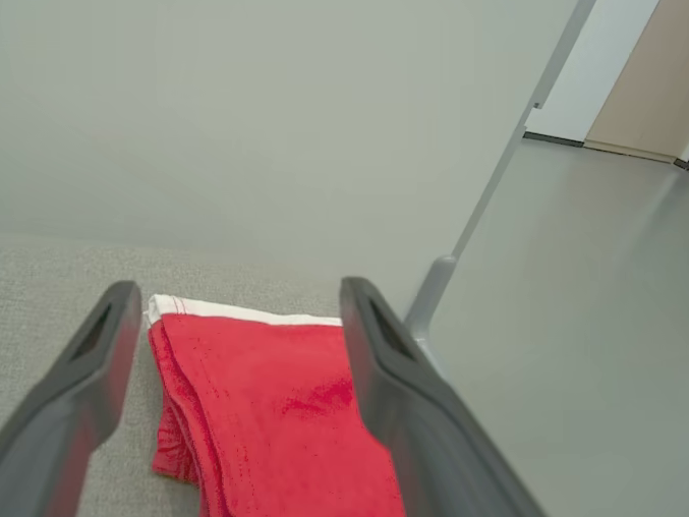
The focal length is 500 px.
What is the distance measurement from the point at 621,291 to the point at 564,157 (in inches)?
61.77

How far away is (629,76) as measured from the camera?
10.704 feet

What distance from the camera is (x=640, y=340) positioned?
5.293 ft

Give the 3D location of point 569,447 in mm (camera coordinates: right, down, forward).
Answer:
(426, 367, 1096)

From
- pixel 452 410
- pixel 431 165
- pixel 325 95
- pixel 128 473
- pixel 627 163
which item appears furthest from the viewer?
pixel 627 163

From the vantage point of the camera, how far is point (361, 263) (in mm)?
841

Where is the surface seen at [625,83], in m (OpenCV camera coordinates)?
(1.577, -1.004, 3.277)

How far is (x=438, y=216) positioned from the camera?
849mm

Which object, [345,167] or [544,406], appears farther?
[544,406]

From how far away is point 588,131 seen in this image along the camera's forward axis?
11.105 ft

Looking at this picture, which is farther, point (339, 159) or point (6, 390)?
point (339, 159)

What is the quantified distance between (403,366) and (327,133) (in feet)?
2.108

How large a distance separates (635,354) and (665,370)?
73 mm

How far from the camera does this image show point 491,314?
1.488 m

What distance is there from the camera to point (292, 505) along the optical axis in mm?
212

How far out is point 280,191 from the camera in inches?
28.40

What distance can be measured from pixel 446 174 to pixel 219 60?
38.5 cm

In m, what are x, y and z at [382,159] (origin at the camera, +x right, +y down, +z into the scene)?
(0.051, -0.142, 0.754)

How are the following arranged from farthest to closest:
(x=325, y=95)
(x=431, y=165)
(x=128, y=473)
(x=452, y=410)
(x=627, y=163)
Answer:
(x=627, y=163), (x=431, y=165), (x=325, y=95), (x=128, y=473), (x=452, y=410)

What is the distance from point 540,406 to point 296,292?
36.97 inches

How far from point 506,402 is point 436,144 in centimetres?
66.2

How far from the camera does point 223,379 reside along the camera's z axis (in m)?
0.247

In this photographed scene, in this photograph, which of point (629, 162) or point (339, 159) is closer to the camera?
point (339, 159)
